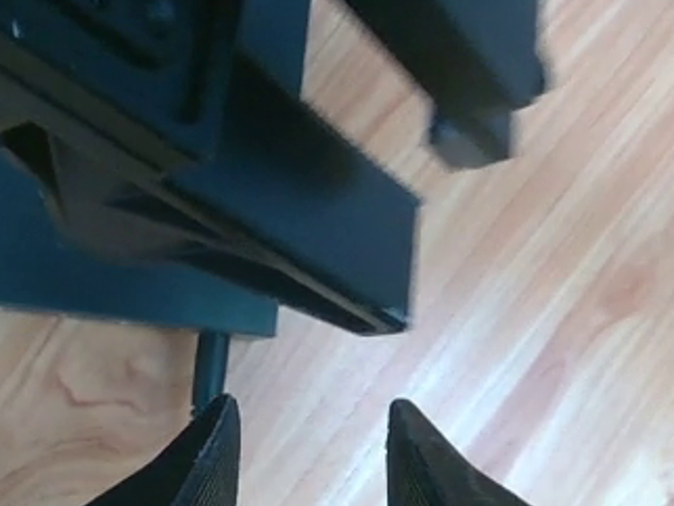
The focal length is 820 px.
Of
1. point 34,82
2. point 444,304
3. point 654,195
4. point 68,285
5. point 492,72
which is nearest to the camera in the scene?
point 34,82

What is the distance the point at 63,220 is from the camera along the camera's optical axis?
141 mm

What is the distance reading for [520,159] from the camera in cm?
25.2

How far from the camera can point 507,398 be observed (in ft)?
0.786

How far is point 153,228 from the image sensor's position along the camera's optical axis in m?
0.139

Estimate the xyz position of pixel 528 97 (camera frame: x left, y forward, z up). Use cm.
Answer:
(-2.4, 10.5, 1.9)

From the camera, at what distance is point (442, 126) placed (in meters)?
0.112

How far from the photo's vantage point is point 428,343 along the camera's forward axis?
9.23 inches

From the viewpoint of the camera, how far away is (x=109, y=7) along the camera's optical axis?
0.072 metres

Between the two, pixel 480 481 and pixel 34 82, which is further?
pixel 480 481

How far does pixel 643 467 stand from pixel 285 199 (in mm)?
195

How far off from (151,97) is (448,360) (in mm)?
173

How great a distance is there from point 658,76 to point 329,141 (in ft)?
0.642

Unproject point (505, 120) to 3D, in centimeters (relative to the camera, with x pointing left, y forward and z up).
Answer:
(-2.2, 11.1, 1.8)

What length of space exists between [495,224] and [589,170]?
0.125 ft

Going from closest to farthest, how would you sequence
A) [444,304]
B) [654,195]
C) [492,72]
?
[492,72] < [444,304] < [654,195]

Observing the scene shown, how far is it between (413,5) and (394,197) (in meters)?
0.040

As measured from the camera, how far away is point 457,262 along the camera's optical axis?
0.241 metres

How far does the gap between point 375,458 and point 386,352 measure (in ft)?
0.098

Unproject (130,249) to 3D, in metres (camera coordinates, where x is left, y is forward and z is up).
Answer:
(0.038, 0.151, 0.000)

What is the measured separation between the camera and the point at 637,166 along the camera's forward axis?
10.39 inches

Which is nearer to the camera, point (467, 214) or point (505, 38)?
point (505, 38)

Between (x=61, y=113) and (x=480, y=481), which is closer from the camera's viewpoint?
(x=61, y=113)
